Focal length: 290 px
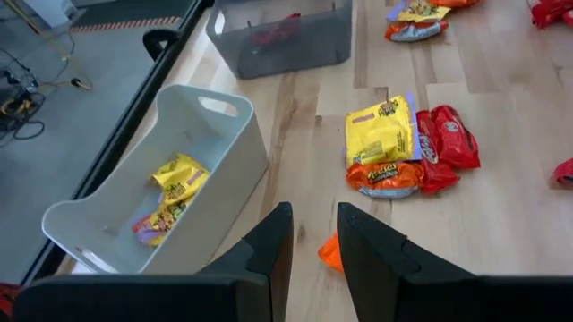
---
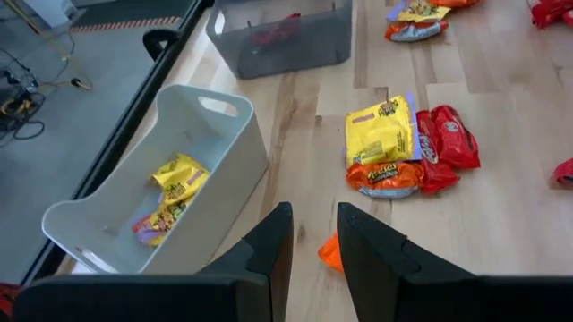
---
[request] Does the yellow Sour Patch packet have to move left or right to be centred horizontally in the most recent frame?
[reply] Left
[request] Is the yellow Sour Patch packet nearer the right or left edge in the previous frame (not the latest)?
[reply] Right
